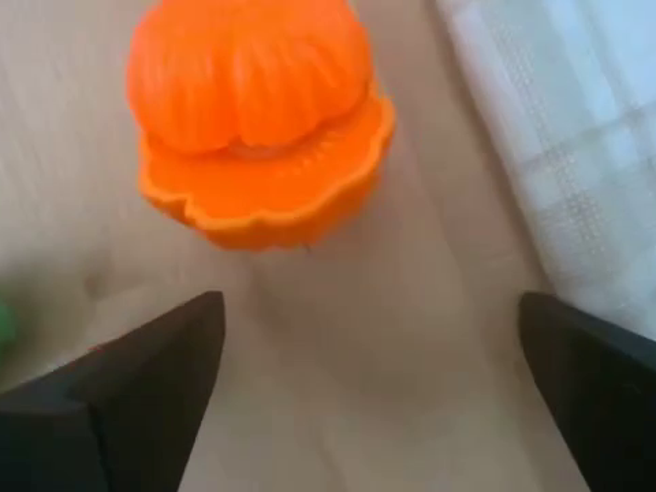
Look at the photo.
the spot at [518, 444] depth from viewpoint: 10.7 cm.
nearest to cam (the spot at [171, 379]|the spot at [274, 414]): The spot at [171, 379].
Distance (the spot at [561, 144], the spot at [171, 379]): 9.3 cm.
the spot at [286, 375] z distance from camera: 11.7 cm.
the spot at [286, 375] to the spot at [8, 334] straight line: 7.0 cm.
